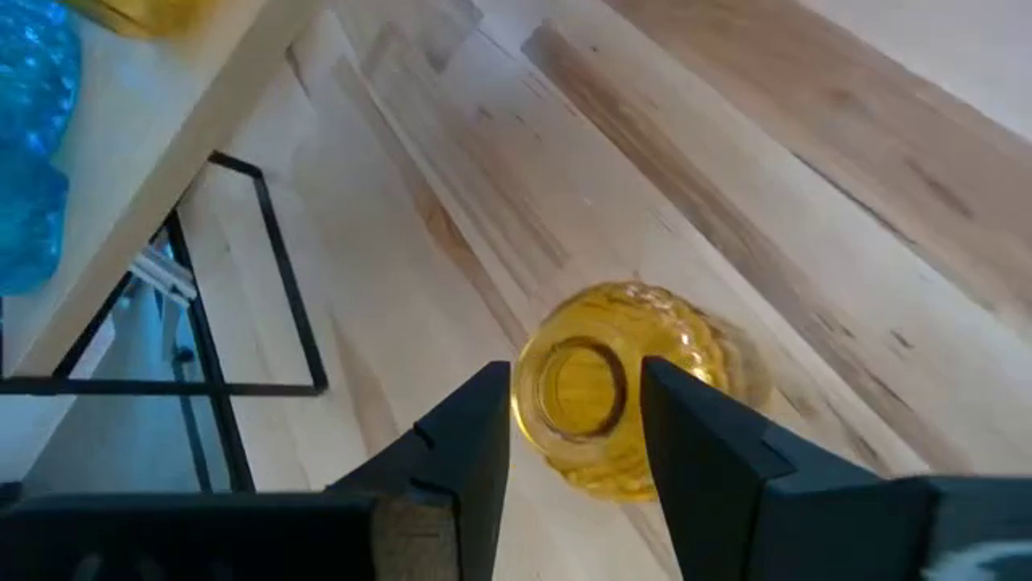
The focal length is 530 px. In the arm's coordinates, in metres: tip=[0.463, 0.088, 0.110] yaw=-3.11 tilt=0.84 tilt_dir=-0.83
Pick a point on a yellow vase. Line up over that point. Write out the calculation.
Yellow vase: pixel (624, 321)
Spot straight below the gripper: (613, 385)
Error right in the image ≈ 0.001 m
Error up in the image ≈ 0.016 m
Image right, in the arm's axes = (cos(yaw), sin(yaw)) = (cos(-3.11), sin(-3.11)) = (-1.000, -0.032)
Image up, in the arm's axes = (-sin(yaw), cos(yaw)) = (0.032, -1.000)
Move = error right × image right + error up × image up = 0.001 × (-1.000, -0.032) + 0.016 × (0.032, -1.000) = (0.000, -0.016) m
New position = tip + move = (0.463, 0.088) + (0.000, -0.016) = (0.463, 0.072) m
Length of the move = √(0.000² + (-0.016)²) = 0.016 m
Lined up before the move (within 0.02 m)? 0.016 < 0.02, so yes
